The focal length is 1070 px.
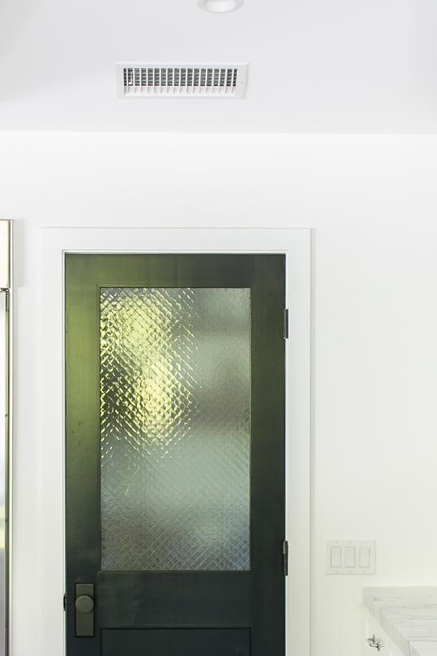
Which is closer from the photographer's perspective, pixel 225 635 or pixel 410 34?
pixel 410 34

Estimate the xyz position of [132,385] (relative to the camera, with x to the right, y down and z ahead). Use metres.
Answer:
(-0.28, 0.19, 3.55)

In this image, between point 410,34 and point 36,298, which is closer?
point 410,34

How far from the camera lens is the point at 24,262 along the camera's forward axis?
355 centimetres

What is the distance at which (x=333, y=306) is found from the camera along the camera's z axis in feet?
11.8

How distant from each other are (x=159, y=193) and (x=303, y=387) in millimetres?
802

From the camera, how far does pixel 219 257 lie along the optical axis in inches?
141

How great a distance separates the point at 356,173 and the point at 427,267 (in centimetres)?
39

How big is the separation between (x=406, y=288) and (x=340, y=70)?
0.88 meters

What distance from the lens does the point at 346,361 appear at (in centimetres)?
360

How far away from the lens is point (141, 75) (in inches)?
121

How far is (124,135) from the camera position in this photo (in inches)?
141

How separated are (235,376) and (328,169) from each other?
0.76 m

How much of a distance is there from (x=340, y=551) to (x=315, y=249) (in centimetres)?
101

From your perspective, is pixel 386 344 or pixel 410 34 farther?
pixel 386 344

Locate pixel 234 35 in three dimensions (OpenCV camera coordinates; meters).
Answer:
(0.04, -0.76, 2.84)

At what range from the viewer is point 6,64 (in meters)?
2.95

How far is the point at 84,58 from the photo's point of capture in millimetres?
2945

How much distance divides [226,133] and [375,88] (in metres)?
0.61

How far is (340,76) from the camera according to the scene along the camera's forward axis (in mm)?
3071

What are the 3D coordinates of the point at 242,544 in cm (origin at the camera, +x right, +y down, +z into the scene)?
(8, 72, 355)
